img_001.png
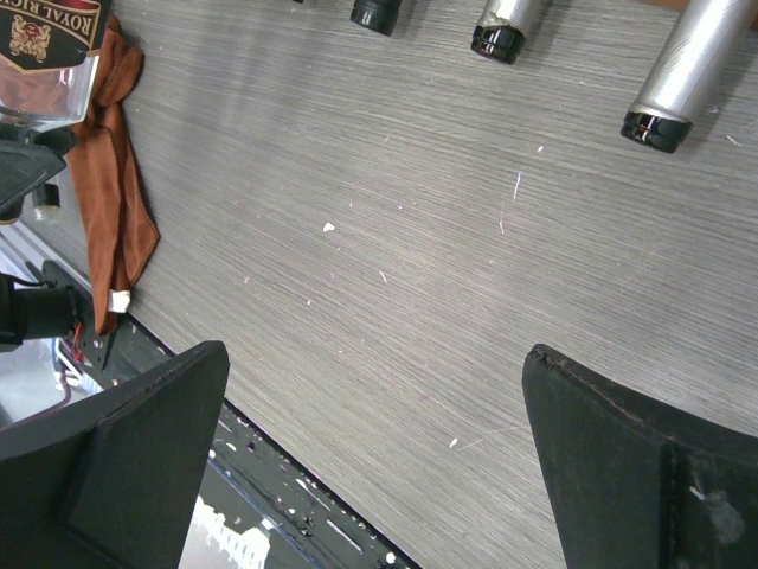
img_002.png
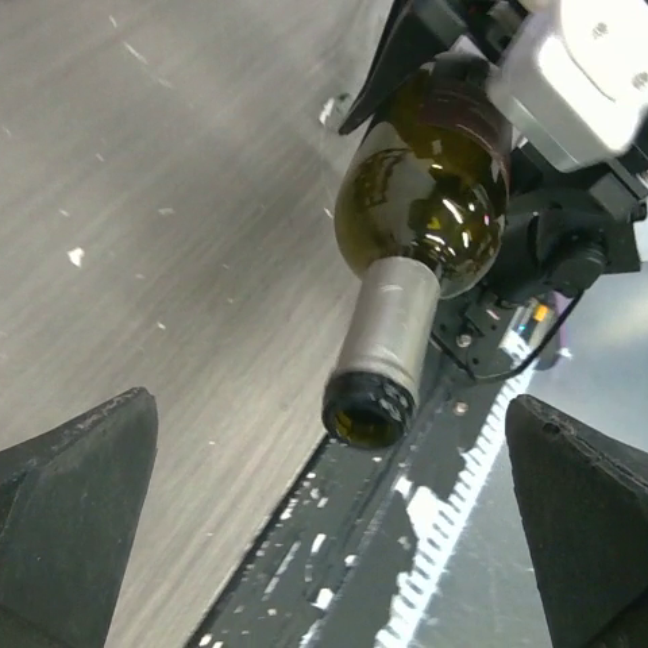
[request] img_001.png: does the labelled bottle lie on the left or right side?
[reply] Left
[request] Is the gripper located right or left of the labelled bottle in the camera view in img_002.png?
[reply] Left
